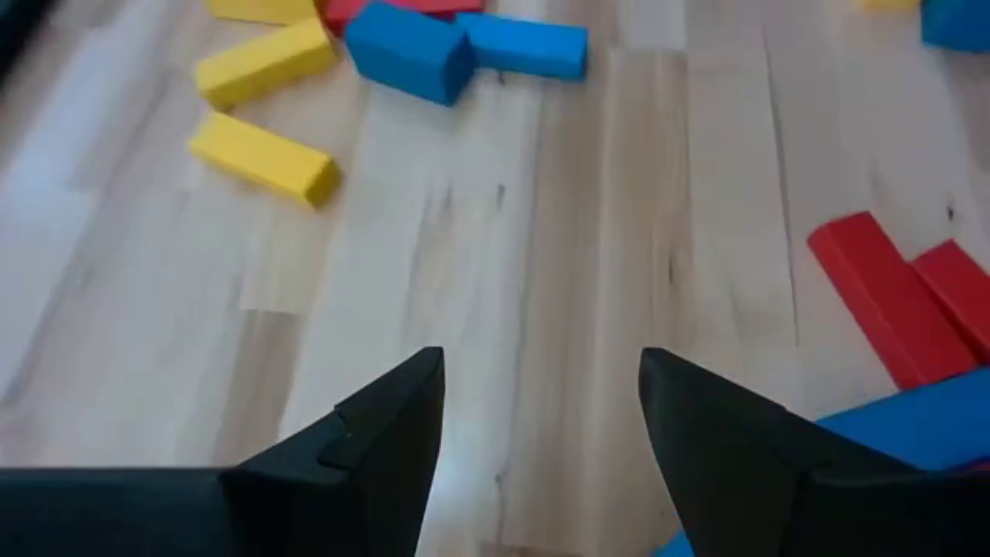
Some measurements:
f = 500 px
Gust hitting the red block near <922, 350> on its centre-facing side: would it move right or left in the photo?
right
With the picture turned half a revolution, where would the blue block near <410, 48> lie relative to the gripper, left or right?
right
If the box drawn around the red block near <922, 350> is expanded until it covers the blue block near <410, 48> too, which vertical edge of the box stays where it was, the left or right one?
right
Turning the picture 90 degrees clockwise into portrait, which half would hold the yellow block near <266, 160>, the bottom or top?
top
